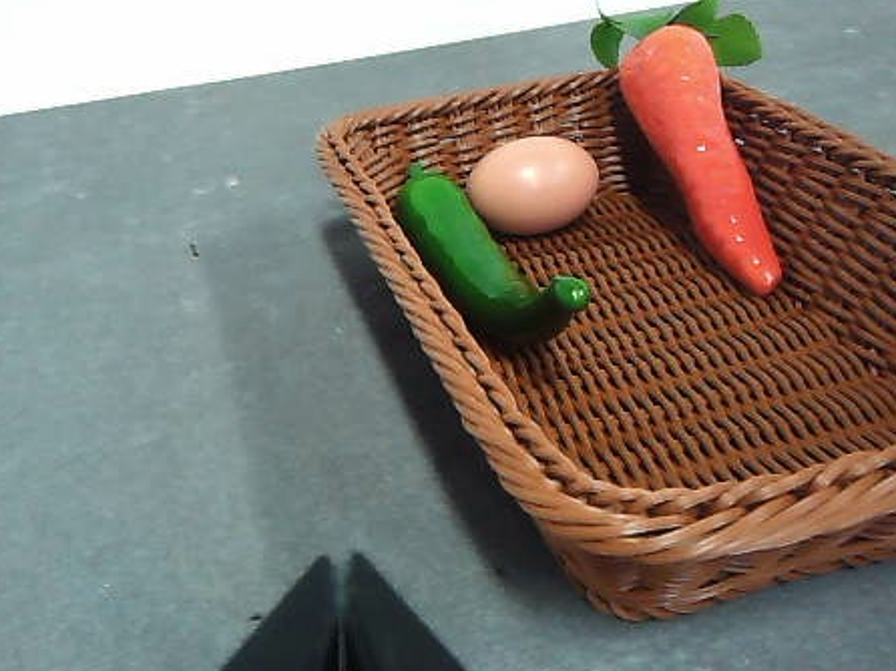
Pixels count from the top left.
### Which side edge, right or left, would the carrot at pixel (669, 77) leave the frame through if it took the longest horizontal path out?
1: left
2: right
1

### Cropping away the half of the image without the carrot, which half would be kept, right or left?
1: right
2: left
1

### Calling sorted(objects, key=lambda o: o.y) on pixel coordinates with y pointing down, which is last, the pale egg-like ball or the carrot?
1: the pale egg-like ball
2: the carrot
1

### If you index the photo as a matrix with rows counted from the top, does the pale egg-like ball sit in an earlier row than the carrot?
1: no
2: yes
1

